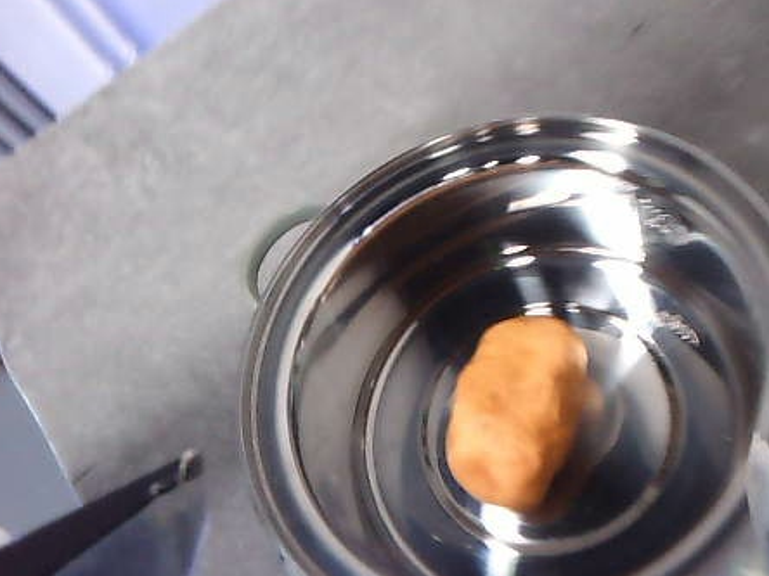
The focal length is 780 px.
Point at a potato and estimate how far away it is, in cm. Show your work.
Location: (523, 388)
Opposite edges: (484, 500), (548, 317)
Apparent span = √((548 − 484)² + (500 − 317)²) = 194 px
Physical span ≈ 8.9 cm
Depth = focal length × physical span ÷ apparent span = 780 × 8.9 ÷ 194 = 35.8 cm
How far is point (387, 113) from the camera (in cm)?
58.4
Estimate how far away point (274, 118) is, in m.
0.610
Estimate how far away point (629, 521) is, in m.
0.368
